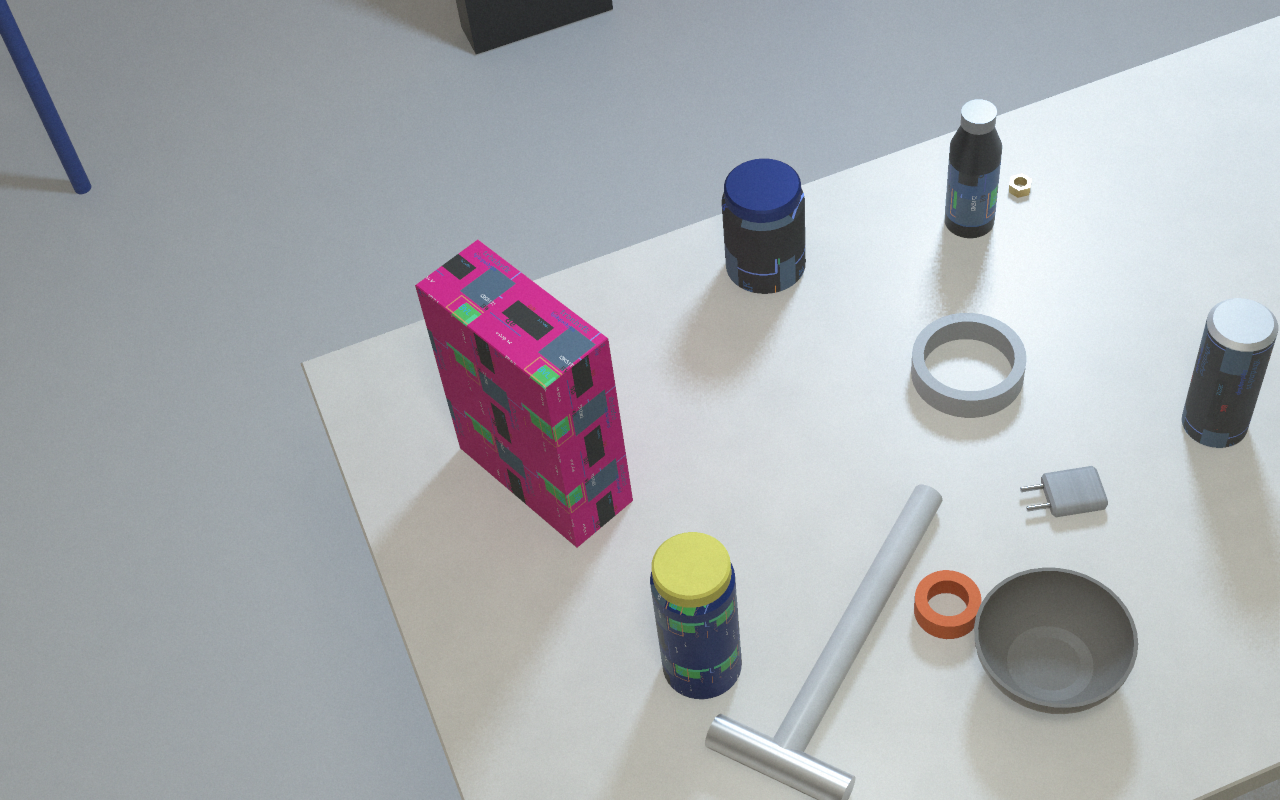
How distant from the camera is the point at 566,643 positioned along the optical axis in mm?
1403

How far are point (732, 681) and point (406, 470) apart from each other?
35.0 centimetres

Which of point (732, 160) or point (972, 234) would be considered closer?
point (972, 234)

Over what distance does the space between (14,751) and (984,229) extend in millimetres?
1428

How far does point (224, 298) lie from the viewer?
8.975 feet

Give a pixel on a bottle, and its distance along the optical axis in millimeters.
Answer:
(973,172), 1561 millimeters

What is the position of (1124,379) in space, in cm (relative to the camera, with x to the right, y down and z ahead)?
(41.0, -1.7, 151.5)

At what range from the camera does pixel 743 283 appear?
1598 mm

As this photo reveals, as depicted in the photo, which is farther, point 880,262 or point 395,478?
point 880,262

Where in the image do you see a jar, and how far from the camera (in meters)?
(764,226), 1.533 meters

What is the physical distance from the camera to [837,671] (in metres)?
1.342

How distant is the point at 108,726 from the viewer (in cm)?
229.7

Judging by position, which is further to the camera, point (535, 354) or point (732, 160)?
point (732, 160)

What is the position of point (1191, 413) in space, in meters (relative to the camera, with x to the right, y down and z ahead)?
(0.447, 0.011, 1.450)

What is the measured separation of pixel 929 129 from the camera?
2831 millimetres

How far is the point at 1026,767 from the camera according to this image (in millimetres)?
1307

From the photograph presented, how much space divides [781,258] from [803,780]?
19.03 inches

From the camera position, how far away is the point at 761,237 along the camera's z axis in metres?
1.541

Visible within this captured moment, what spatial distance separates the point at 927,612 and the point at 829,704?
0.108m
